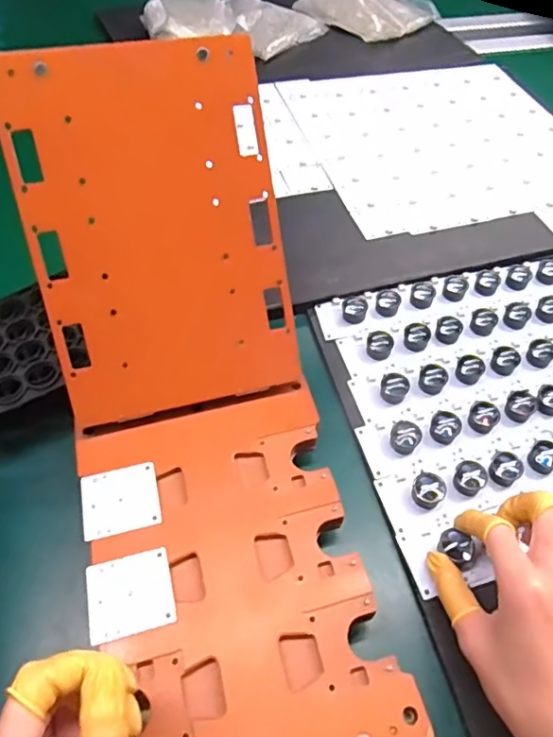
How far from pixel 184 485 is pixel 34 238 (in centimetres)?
18.5

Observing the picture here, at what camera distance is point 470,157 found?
0.640 m

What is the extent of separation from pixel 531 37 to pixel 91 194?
2.723ft

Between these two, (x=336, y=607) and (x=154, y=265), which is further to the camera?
(x=154, y=265)

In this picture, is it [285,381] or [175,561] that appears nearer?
[175,561]

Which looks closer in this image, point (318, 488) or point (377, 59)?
point (318, 488)

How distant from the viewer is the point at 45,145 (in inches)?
13.47

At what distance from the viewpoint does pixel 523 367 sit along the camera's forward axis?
1.559 feet

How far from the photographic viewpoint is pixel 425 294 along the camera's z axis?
50.5 cm

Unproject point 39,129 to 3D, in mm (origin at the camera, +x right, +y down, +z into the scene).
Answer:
(-143, -144, 340)

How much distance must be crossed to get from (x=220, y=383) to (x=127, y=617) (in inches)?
6.23

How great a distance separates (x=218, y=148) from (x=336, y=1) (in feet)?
2.088

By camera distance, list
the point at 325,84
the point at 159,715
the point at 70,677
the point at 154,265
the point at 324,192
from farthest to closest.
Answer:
the point at 325,84 > the point at 324,192 > the point at 154,265 > the point at 159,715 > the point at 70,677

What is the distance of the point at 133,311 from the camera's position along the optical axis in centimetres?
38.0

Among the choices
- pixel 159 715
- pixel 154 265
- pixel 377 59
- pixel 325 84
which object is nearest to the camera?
pixel 159 715

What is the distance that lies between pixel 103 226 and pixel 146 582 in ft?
0.729

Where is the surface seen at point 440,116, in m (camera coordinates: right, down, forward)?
(0.206, -0.316, 0.688)

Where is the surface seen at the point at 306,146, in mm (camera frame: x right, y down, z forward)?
(35, -256, 642)

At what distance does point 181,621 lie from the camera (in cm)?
33.1

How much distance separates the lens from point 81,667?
0.254m

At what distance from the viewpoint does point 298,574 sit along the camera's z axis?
34.8 cm

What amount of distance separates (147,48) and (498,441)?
367mm

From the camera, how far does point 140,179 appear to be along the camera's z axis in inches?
14.19
